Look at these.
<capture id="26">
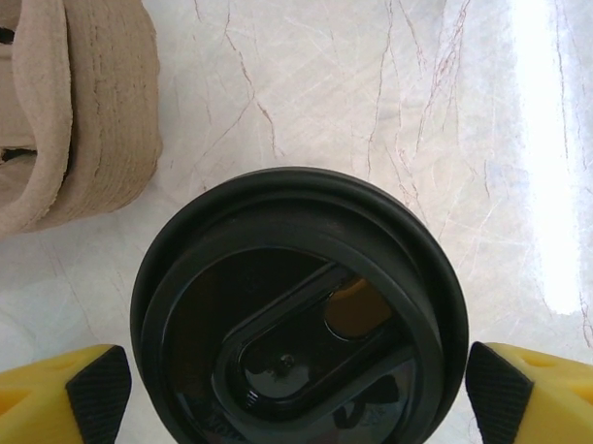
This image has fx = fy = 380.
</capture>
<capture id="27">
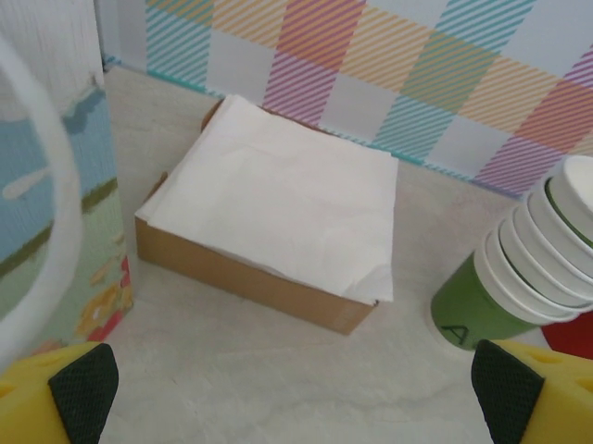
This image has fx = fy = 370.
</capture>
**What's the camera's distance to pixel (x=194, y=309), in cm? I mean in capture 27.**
30.8

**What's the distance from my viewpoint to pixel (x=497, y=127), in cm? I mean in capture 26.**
18.6

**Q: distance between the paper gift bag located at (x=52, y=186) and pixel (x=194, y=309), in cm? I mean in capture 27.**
18.5

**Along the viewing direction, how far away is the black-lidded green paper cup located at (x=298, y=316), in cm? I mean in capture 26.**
8.8

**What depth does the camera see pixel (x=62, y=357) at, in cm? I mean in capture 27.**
8.0

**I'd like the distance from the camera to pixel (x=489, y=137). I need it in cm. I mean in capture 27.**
51.9

